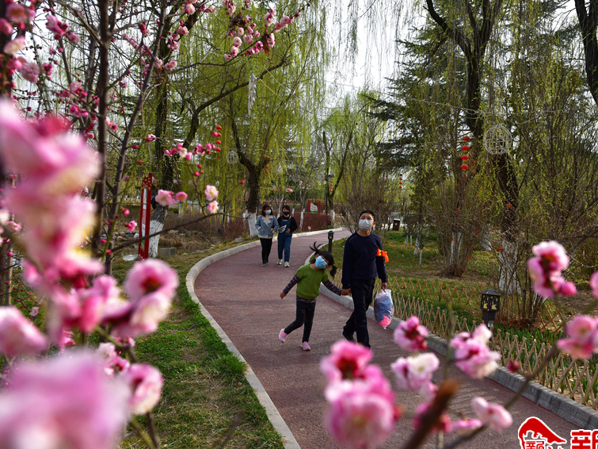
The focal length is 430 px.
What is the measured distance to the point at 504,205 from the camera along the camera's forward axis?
299 inches

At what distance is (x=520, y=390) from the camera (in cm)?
104

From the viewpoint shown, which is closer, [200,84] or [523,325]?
[523,325]

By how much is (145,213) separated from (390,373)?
6.67 meters

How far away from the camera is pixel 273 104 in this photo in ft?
59.6

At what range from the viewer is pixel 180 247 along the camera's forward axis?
56.5 ft

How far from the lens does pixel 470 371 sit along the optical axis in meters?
1.30

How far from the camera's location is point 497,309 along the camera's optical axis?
6492 mm

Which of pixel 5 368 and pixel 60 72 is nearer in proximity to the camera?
pixel 5 368

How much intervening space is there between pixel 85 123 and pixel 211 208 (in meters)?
1.63

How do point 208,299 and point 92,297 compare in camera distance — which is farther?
point 208,299

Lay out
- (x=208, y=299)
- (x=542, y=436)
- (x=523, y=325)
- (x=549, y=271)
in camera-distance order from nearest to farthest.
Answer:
(x=549, y=271) < (x=542, y=436) < (x=523, y=325) < (x=208, y=299)

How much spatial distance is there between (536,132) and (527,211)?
1.21 metres

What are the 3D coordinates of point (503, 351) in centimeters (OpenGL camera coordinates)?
(254, -157, -529)

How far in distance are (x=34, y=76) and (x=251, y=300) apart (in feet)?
23.2

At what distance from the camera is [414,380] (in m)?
1.23

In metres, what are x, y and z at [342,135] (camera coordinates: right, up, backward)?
(3.17, 6.44, -31.29)

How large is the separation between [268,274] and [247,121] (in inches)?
353

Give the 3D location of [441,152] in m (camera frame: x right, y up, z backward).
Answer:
(4.26, 2.14, -12.84)

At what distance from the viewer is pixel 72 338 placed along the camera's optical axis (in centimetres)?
231

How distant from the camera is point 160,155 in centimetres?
1274

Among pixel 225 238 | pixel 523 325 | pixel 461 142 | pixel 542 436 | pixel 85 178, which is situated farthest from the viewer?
pixel 225 238

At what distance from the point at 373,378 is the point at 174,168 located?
12674 mm
